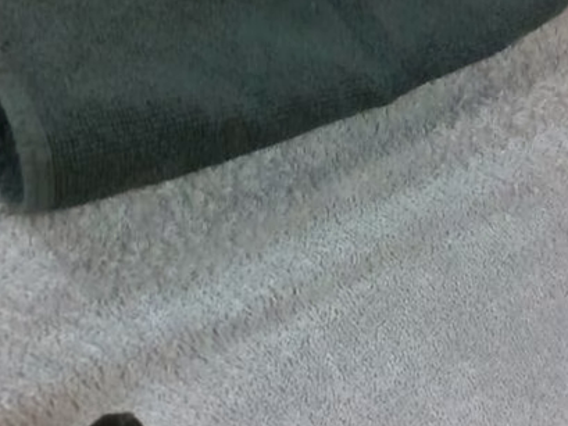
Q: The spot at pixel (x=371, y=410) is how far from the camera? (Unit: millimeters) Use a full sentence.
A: The spot at pixel (x=371, y=410) appears at a camera distance of 317 mm.
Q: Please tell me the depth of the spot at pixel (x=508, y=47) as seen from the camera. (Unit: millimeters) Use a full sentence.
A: The distance from the camera to the spot at pixel (x=508, y=47) is 400 mm.
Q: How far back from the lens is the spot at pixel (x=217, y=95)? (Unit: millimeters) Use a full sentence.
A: The range from the camera to the spot at pixel (x=217, y=95) is 318 mm.
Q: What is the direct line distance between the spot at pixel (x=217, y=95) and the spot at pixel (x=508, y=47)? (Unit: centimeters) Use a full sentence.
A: A string stretched from the spot at pixel (x=217, y=95) to the spot at pixel (x=508, y=47) would measure 15.8 cm.
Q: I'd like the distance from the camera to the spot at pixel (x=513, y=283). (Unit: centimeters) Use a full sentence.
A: The distance from the camera to the spot at pixel (x=513, y=283) is 36.7 cm.
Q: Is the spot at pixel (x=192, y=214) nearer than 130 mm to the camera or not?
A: No.
